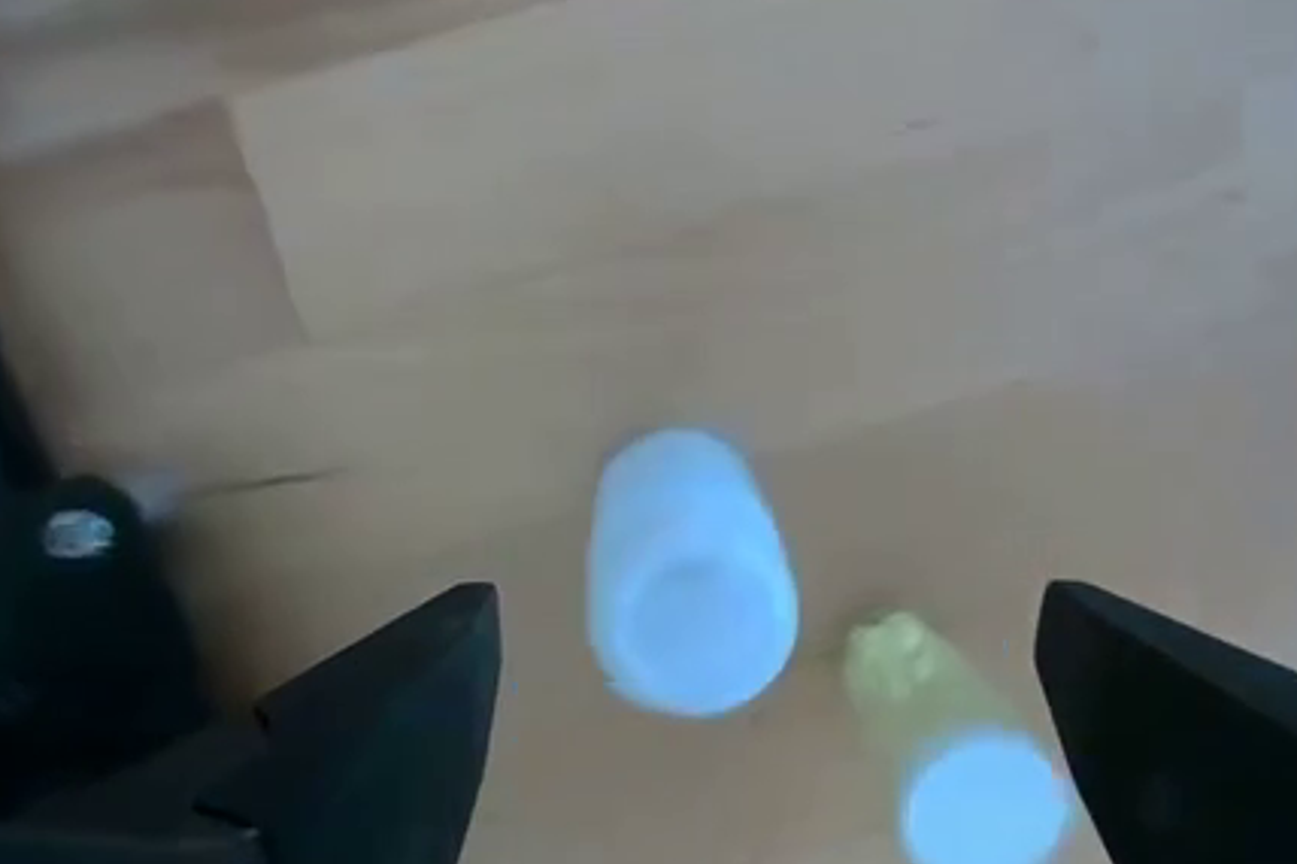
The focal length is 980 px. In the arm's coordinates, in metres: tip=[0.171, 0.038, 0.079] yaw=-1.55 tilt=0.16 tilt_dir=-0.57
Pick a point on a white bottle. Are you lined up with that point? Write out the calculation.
White bottle: at (695, 589)
Where the gripper would land: (716, 529)
Gap right in the picture ≈ -0.004 m
Gap up in the picture ≈ -0.008 m
Picture right, in the arm's axes = (cos(yaw), sin(yaw)) = (cos(-1.55), sin(-1.55)) = (0.021, -1.000)
Picture up, in the arm's axes = (-sin(yaw), cos(yaw)) = (1.000, 0.021)
Move = gap right × picture right + gap up × picture up = -0.004 × (0.021, -1.000) + (-0.008) × (1.000, 0.021) = (-0.008, 0.004) m
New position = tip + move = (0.171, 0.038) + (-0.008, 0.004) = (0.163, 0.042) m
Length of the move = √((-0.008)² + 0.004²) = 0.009 m
Lined up (within 0.02 m)? 0.009 < 0.02, so yes
